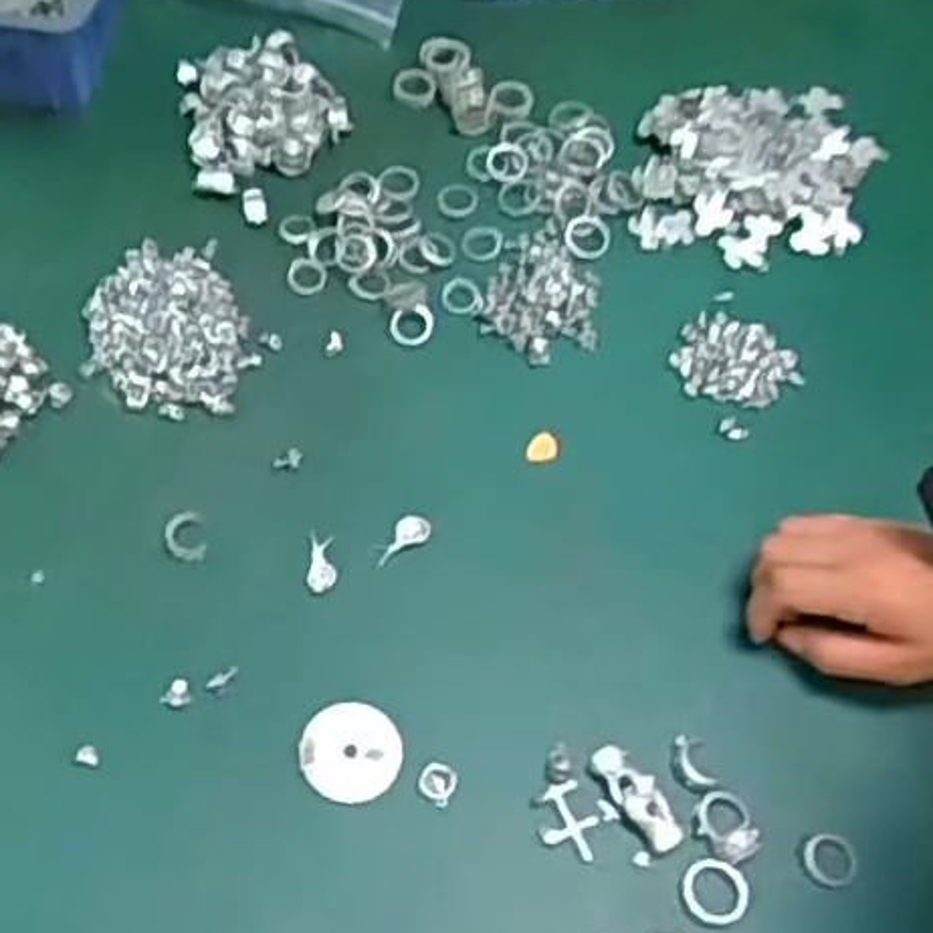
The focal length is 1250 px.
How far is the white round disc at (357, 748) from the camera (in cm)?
53.7
